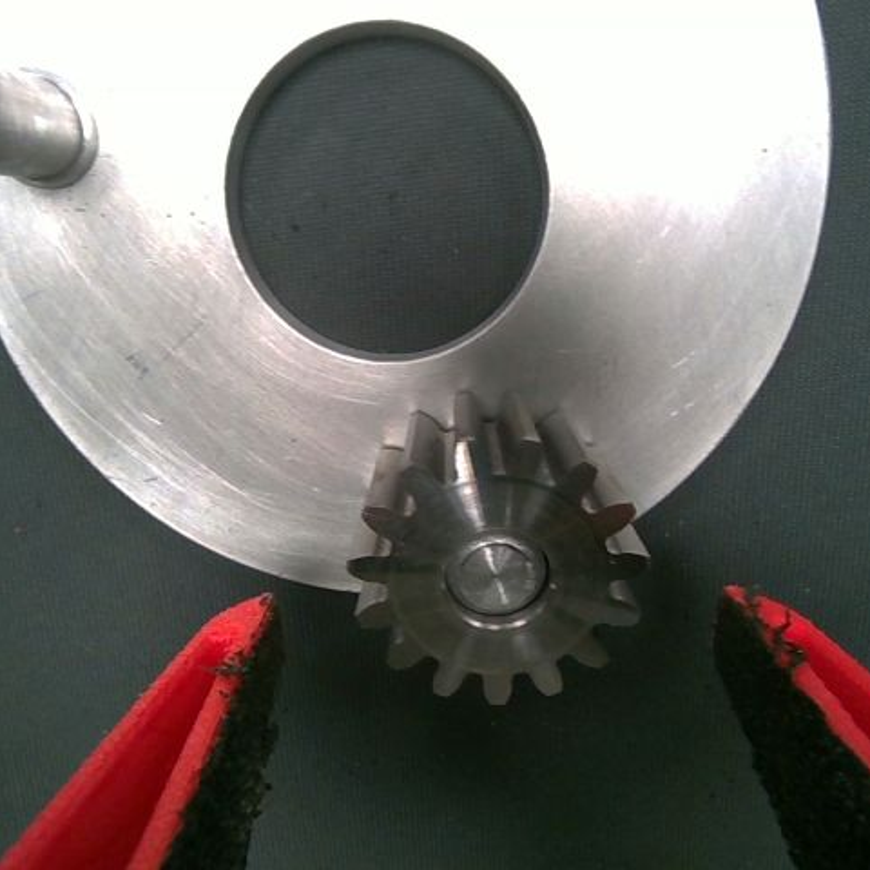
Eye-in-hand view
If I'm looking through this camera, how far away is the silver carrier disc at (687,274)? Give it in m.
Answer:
approximately 0.111 m
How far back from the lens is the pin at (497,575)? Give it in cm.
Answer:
approximately 9.8 cm
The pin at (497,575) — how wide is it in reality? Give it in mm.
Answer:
approximately 14 mm
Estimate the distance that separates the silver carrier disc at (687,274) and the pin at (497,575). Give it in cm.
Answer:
approximately 5.7 cm
